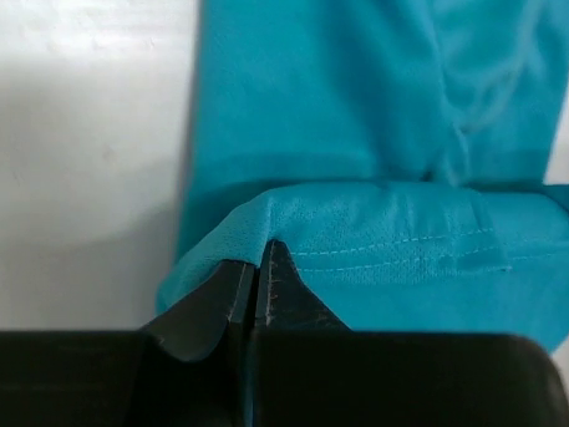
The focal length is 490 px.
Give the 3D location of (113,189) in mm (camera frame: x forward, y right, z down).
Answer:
(165, -58, -8)

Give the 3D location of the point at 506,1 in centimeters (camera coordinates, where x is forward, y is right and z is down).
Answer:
(22.7, 10.5, -10.0)

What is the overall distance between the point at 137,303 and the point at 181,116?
0.235 ft

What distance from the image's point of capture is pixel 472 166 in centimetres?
25.4

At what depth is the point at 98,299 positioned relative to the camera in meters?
0.175

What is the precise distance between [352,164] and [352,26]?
0.058m

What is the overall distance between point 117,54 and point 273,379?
5.64 inches

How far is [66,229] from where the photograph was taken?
0.161 m

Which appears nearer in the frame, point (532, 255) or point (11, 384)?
point (11, 384)

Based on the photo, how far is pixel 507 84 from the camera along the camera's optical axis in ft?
0.804

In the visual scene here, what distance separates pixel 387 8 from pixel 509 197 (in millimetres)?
130

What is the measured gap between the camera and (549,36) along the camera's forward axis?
0.825 ft

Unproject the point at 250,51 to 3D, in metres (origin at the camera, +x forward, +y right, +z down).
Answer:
(0.174, -0.012, -0.058)

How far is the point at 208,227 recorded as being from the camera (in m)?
0.187

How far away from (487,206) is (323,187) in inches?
3.87

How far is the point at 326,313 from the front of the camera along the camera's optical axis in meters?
0.089

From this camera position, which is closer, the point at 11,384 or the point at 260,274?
the point at 11,384

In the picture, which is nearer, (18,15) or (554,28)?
(18,15)

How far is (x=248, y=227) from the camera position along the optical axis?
15.7cm

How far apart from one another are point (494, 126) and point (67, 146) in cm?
20.7

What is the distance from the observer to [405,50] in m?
0.199

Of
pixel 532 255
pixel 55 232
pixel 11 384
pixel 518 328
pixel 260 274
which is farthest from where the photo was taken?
pixel 518 328

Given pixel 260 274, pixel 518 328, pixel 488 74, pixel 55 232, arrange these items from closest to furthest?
pixel 260 274, pixel 55 232, pixel 488 74, pixel 518 328
